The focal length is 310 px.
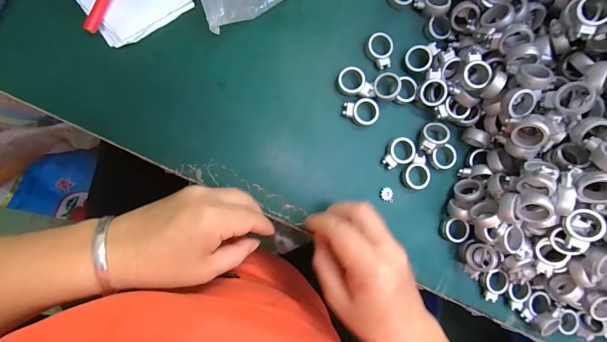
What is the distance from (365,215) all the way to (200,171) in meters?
0.149

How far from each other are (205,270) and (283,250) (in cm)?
12.5

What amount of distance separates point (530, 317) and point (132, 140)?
420 millimetres

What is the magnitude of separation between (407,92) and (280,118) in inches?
5.11

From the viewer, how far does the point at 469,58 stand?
288mm

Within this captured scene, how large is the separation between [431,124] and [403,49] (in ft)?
0.266

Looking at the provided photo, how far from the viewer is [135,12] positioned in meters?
0.268

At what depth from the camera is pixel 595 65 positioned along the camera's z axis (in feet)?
0.837

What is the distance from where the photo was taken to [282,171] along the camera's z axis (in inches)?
11.82

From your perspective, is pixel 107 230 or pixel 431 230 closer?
pixel 107 230

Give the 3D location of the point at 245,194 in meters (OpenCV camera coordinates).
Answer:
(-0.048, 0.019, 0.258)

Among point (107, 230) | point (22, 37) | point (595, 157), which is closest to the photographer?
point (107, 230)

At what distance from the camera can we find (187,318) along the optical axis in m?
0.206

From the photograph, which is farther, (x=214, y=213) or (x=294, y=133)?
(x=294, y=133)

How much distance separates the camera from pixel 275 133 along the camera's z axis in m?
0.299

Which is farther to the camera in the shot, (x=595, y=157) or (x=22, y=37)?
(x=22, y=37)

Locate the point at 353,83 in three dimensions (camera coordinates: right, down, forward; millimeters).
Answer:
(48, -85, 305)

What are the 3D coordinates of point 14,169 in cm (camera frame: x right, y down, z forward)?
(-52.5, -0.4, 57.2)

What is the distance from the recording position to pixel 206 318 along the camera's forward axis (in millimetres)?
214

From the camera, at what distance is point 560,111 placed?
264 mm

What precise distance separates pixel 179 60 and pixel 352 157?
0.597 ft

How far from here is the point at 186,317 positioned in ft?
0.681

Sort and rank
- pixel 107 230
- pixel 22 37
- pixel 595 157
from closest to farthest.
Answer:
pixel 107 230, pixel 595 157, pixel 22 37
